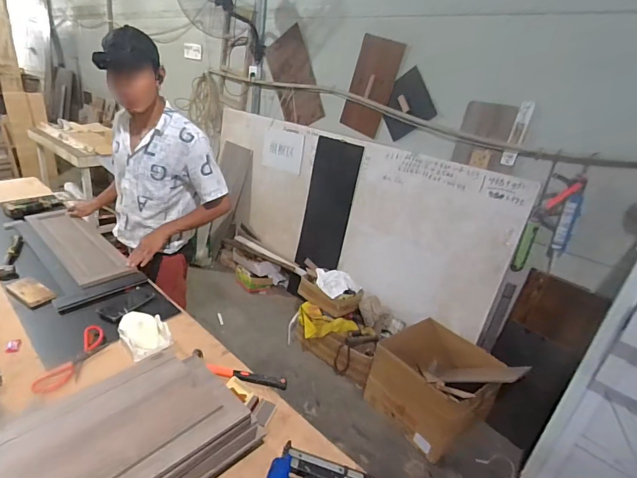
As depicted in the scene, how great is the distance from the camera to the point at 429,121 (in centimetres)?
196.8

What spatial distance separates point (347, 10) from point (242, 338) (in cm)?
202.4

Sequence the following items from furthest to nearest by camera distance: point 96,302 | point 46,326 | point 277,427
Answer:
1. point 96,302
2. point 46,326
3. point 277,427

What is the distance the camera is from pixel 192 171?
4.180ft

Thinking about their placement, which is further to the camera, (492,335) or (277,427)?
(492,335)

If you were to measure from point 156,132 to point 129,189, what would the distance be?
25.1cm

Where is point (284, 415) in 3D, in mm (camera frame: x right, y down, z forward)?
(-80, 398, 846)

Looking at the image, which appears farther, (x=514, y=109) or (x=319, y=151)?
(x=319, y=151)

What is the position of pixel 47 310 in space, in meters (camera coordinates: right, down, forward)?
(-0.811, 0.214, 1.050)

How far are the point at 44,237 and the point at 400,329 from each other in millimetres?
1809

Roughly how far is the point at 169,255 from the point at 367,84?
4.968 feet

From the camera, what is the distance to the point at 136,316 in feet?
3.356

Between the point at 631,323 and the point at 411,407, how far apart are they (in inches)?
37.61

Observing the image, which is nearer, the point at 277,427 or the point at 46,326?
the point at 277,427

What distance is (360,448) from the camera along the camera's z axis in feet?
5.836

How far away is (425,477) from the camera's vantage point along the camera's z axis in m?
1.590

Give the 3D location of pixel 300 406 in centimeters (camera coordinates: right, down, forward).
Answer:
(-10.1, 88.0, 198.1)

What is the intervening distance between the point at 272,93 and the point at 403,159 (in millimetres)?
1146

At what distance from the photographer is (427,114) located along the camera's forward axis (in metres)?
1.974

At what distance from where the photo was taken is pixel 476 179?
73.65 inches

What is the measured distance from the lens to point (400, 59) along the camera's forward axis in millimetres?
2023

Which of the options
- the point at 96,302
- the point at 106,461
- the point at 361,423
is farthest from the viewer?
the point at 361,423

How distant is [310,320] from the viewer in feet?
6.961
